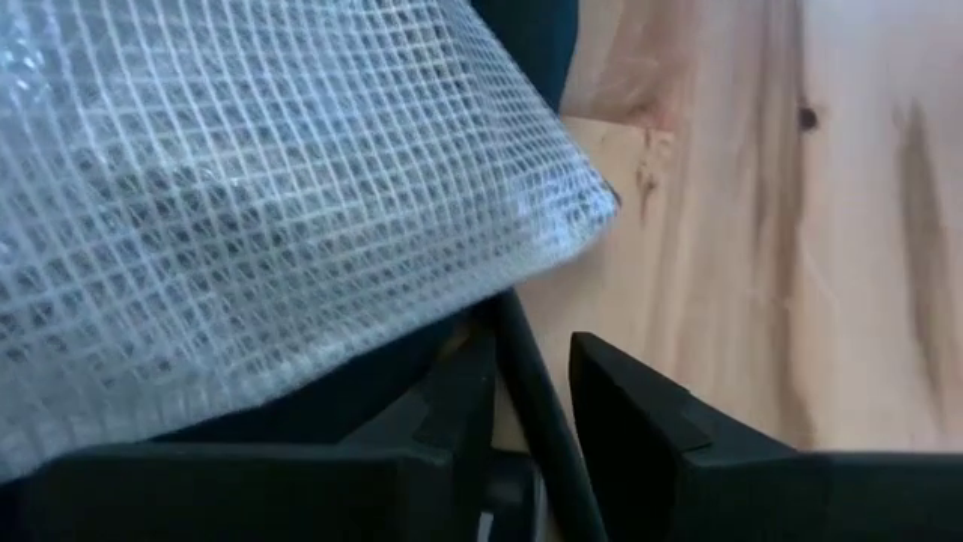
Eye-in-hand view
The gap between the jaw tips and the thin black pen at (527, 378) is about 0.006 meters.
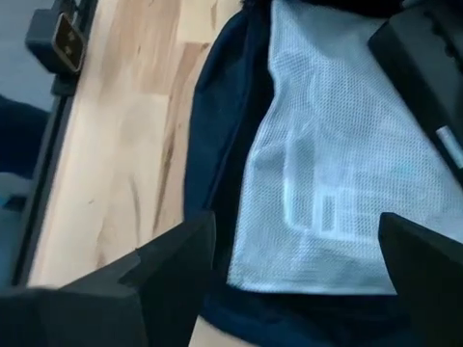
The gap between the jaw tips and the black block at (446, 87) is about 0.230 meters.
